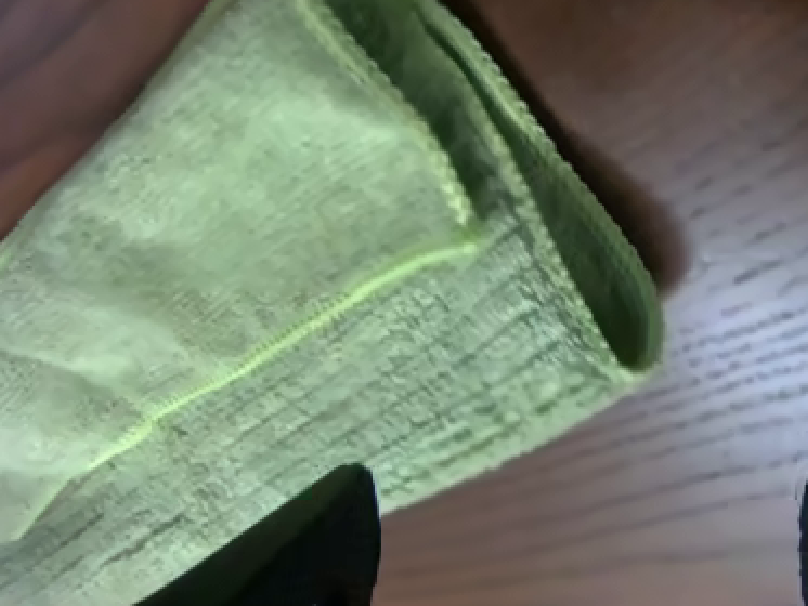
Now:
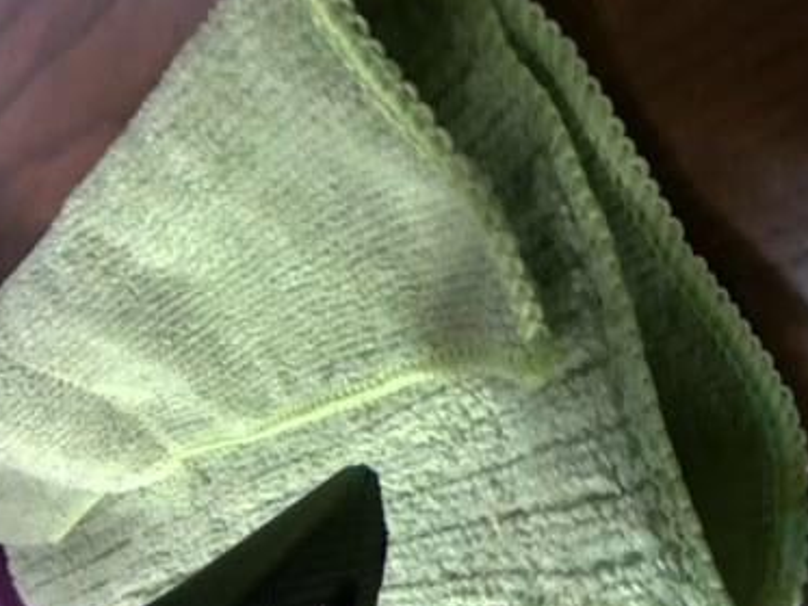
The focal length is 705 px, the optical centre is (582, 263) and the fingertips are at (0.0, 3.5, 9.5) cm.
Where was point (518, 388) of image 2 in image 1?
[458, 269]
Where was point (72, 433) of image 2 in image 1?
[51, 410]
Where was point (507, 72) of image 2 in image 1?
[428, 51]
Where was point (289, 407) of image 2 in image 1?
[266, 339]
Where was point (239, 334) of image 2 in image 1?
[218, 286]
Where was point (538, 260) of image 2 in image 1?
[464, 173]
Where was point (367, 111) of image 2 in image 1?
[343, 80]
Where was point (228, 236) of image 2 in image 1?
[214, 200]
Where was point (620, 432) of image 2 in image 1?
[534, 270]
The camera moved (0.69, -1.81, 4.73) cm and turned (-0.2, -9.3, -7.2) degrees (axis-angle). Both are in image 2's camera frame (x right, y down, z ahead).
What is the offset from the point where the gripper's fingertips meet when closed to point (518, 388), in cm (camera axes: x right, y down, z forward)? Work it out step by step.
In image 1: (458, 269)
Lens distortion: small
Without the rotation = (458, 269) rotated by (0.2, 9.3, 7.2) degrees = (574, 258)
Disparity in y = 258 − 388 = -130 px
Pixels from centre = 258 − 263 = -5 px
Depth = (focal length × move down − pixels from centre × move ahead) ÷ disparity = (705 × (-1.81) − (-5) × 4.73) ÷ (-130) = (-1276.05 − (-23.65)) ÷ (-130) = -1252.4 ÷ (-130) = 9.6 cm
Right of the camera = (x − centre x) × depth ÷ focal length = (518 − 582) × 9.6 ÷ 705 = -0.9 cm
Down from the camera = (y − centre y) × depth ÷ focal length = (388 − 263) × 9.6 ÷ 705 = 1.7 cm
Offset = (right, down, depth) − fingertips = (-0.9, 1.7, 9.6) − (0.0, 3.5, 9.5) = (-0.9, -1.8, 0.1) cm
Between the fingers? maybe
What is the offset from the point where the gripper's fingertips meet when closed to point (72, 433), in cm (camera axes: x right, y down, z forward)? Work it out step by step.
In image 1: (51, 410)
Lens distortion: small
Without the rotation = (51, 410) rotated by (0.2, 9.3, 7.2) degrees = (200, 339)
Disparity in x = 200 − 72 = 128 px
Pixels from centre = 200 − 582 = -382 px
Depth = (focal length × move right − pixels from centre × move ahead) ÷ disparity = (705 × 0.69 − (-382) × 4.73) ÷ 128 = (486.45 − (-1806.86)) ÷ 128 = 2293.31 ÷ 128 = 17.9 cm
Right of the camera ≈ -13.1 cm
Down from the camera ≈ 4.4 cm
Offset = (right, down, depth) − fingertips = (-13.1, 4.4, 17.9) − (0.0, 3.5, 9.5) = (-13.1, 0.9, 8.4) cm
Between the fingers? no
